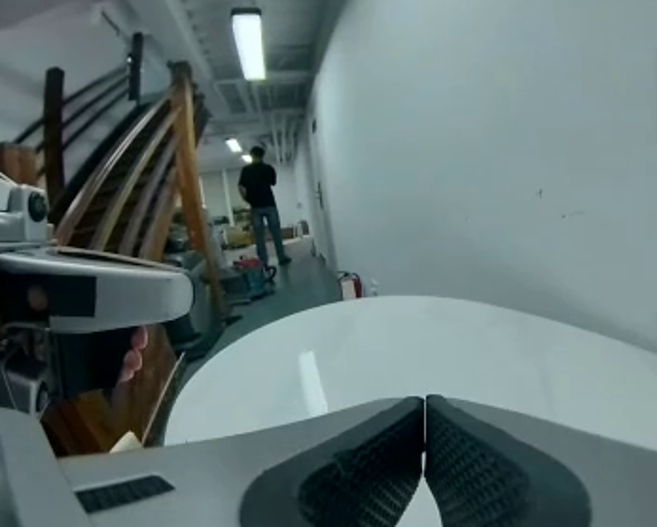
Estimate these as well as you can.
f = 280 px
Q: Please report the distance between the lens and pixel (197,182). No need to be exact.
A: The camera is 276 centimeters from pixel (197,182).
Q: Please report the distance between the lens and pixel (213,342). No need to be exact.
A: The camera is 240 centimeters from pixel (213,342).
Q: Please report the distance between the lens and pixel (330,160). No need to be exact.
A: The camera is 257 centimeters from pixel (330,160).
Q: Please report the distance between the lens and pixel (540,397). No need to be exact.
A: The camera is 25 centimeters from pixel (540,397).
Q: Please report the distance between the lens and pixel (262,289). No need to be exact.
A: The camera is 343 centimeters from pixel (262,289).
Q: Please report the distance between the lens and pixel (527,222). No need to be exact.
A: The camera is 45 centimeters from pixel (527,222).
